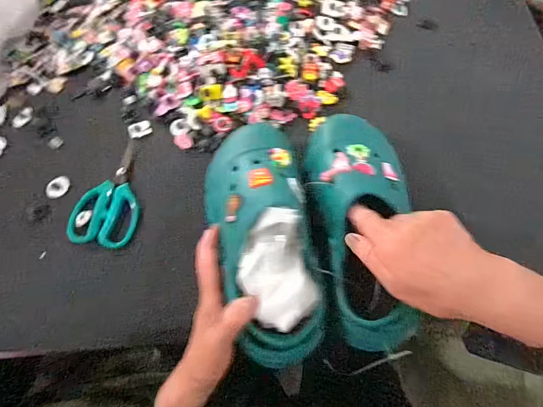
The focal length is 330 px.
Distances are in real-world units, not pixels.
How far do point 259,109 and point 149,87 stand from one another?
0.171 m

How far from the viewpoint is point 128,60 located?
522 mm

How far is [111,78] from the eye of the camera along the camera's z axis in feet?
1.714

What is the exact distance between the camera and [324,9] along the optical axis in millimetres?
544

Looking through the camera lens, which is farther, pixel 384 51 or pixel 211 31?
pixel 384 51

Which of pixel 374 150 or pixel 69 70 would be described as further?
pixel 69 70

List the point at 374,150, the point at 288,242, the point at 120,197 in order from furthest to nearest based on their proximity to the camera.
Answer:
the point at 120,197
the point at 374,150
the point at 288,242

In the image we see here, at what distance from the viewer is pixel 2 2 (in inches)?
20.00

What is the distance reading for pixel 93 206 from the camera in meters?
0.444

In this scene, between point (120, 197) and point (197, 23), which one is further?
point (197, 23)

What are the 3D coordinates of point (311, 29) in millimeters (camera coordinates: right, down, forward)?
(66, -280, 533)

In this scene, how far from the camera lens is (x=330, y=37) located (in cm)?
53.2

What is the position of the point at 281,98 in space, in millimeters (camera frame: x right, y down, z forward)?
(16, -155, 487)

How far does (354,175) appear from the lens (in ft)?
1.101

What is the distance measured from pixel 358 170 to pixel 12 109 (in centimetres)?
51.3

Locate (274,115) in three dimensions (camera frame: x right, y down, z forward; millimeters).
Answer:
(5, -130, 487)

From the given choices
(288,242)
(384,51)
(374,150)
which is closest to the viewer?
(288,242)

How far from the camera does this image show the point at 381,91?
69.4 cm

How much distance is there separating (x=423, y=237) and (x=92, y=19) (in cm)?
59.1

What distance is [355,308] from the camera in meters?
0.305

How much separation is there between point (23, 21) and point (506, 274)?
0.727 metres

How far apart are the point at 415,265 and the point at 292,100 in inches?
12.96

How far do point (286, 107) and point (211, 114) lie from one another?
109mm
